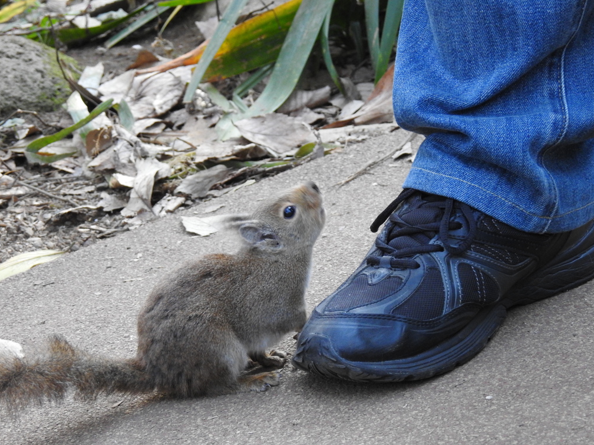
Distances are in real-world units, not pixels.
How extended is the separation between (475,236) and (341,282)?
731mm

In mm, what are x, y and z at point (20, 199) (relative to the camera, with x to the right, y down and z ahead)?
(-1761, -148, 4249)

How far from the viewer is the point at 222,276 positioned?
89.6 inches

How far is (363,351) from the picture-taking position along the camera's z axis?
1941 millimetres

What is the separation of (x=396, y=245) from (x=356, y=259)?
676 mm

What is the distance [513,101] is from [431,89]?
10.6 inches

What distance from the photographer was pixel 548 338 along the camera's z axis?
2034 mm

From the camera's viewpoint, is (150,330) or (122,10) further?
(122,10)

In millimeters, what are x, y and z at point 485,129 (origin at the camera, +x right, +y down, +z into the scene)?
(585, -288, 2071)

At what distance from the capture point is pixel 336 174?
382cm

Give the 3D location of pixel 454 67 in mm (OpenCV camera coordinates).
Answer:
(517, -509, 2186)

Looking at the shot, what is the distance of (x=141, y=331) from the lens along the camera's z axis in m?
2.12

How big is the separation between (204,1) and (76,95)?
1284 millimetres

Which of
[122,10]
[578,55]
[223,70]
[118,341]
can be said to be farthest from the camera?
[122,10]

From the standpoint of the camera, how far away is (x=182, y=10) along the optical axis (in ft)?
23.3

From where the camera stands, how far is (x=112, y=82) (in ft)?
18.4

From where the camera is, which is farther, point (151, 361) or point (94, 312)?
point (94, 312)

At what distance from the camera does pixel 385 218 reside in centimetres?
238

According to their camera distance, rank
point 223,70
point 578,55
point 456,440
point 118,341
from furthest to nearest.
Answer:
point 223,70, point 118,341, point 578,55, point 456,440

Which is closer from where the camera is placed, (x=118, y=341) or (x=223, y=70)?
(x=118, y=341)

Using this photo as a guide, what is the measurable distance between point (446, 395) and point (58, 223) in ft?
9.39

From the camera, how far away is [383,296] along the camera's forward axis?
203 centimetres

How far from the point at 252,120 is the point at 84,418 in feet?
8.77
